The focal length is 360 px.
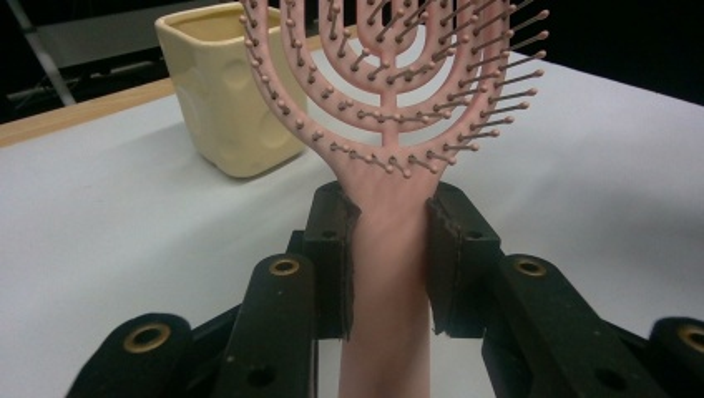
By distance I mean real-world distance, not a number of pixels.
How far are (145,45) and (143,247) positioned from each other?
1647 millimetres

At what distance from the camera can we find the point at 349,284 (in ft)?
0.268

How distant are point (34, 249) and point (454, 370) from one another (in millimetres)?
274

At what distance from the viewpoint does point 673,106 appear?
40.2cm

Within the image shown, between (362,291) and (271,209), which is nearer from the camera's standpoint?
(362,291)

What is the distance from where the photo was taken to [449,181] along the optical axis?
298 millimetres

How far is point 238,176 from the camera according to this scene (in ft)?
0.937

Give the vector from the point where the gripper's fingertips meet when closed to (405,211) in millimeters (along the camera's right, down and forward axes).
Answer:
(4, -4, -20)

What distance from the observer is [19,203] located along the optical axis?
27.0 centimetres

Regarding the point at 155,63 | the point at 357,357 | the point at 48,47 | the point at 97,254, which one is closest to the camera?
the point at 357,357

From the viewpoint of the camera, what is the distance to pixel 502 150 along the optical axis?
0.334 metres

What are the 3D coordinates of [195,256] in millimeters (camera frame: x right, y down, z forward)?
(-103, 37, 236)

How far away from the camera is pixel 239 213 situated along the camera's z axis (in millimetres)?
267

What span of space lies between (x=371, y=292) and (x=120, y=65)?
1.822 m

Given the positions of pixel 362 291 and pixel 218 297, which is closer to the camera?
pixel 362 291

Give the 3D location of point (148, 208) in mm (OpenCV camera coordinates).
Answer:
(-153, 6, 269)

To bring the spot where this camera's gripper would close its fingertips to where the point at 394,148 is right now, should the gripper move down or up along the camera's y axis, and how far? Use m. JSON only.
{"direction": "up", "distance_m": 0.020}

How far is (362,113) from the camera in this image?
82mm

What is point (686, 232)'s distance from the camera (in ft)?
0.851

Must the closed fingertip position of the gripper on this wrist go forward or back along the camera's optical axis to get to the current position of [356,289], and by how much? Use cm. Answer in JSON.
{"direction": "back", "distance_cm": 1.8}

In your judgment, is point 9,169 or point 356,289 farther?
point 9,169

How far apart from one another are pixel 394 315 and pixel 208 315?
149 millimetres

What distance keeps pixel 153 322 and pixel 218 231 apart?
0.201m

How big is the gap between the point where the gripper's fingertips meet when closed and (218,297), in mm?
143

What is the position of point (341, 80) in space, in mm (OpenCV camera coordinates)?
(-14, -146, 442)

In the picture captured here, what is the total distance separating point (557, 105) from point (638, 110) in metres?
0.088

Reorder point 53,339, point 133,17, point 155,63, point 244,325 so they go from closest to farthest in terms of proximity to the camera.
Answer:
point 244,325
point 53,339
point 133,17
point 155,63
